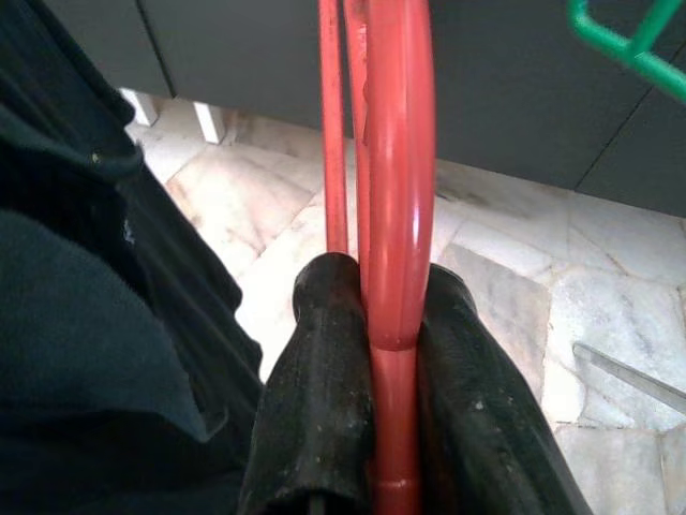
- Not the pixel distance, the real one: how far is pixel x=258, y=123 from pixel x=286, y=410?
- 1108mm
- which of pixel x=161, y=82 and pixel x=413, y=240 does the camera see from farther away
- pixel x=161, y=82
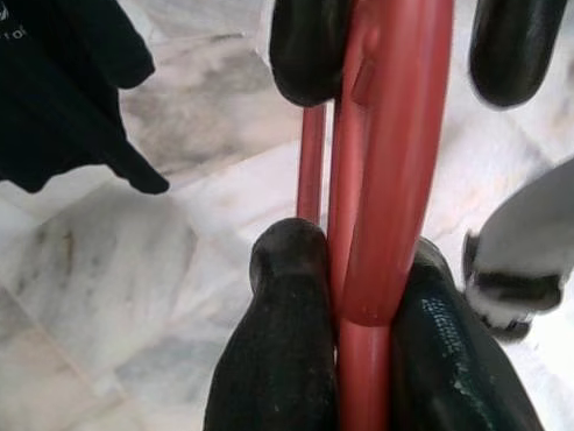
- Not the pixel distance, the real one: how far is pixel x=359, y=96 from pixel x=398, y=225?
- 29mm
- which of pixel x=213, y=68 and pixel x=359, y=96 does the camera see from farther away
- pixel x=213, y=68
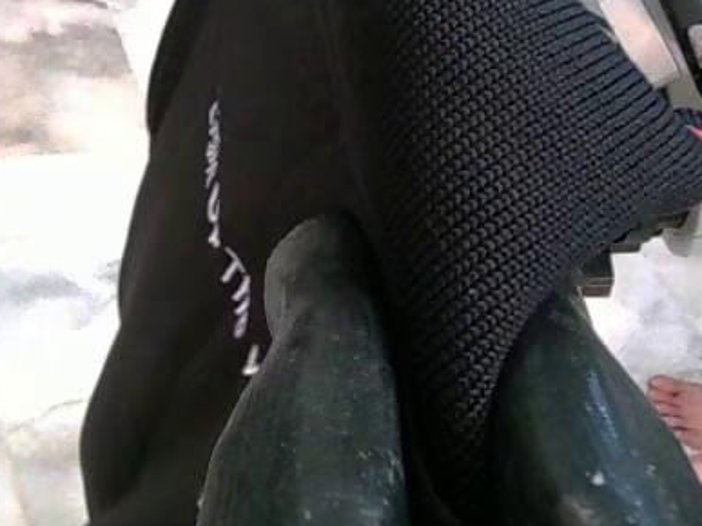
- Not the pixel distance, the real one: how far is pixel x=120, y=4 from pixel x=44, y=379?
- 603mm
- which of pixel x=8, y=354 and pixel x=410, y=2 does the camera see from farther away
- pixel x=8, y=354
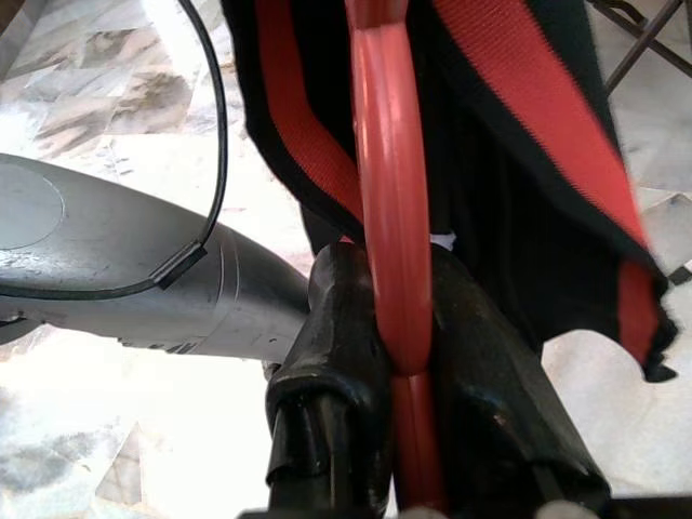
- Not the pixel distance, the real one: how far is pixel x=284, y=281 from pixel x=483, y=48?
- 264mm
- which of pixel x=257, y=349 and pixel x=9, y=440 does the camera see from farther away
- pixel x=9, y=440
